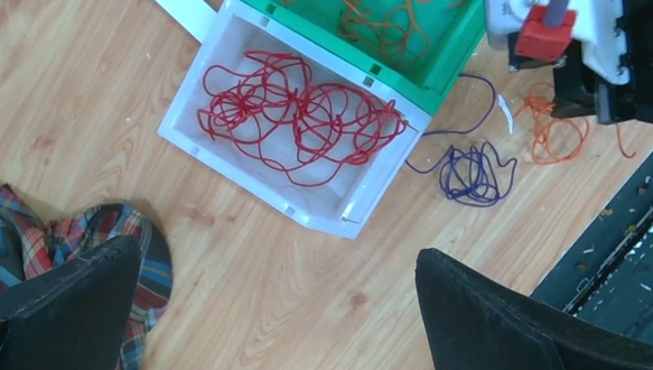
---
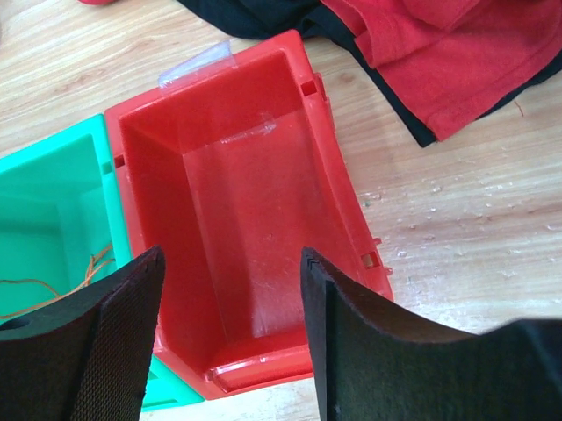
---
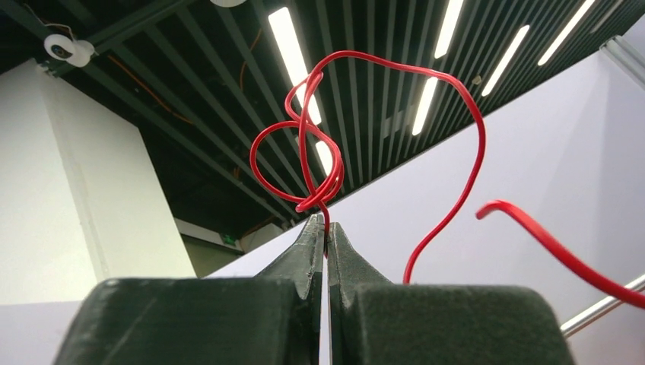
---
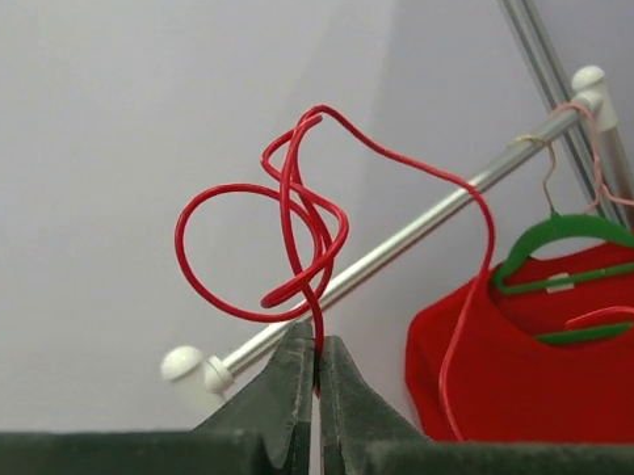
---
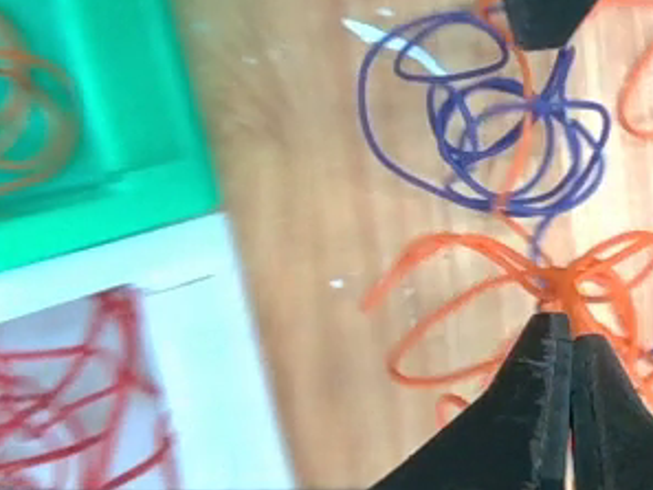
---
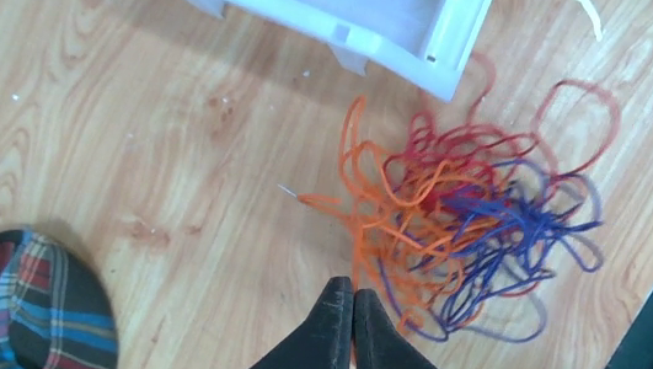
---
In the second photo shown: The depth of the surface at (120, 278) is 104 mm.
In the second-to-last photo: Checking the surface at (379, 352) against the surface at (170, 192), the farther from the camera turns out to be the surface at (379, 352).
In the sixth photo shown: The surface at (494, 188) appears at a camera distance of 297 mm.
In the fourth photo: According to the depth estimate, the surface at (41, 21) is 558 mm from the camera.
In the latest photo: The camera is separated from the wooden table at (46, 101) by 342 mm.
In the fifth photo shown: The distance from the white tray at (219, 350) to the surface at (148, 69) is 75 mm.
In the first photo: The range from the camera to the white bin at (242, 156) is 411 mm.
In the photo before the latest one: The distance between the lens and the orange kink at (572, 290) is 282 mm.
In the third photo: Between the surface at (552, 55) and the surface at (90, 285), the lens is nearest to the surface at (90, 285).
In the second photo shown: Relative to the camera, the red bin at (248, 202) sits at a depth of 268 mm.
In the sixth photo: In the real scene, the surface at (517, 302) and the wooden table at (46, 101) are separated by 313 mm, point to point.
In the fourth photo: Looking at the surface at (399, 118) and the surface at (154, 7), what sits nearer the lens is the surface at (154, 7).
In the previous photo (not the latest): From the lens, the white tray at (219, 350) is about 270 mm away.
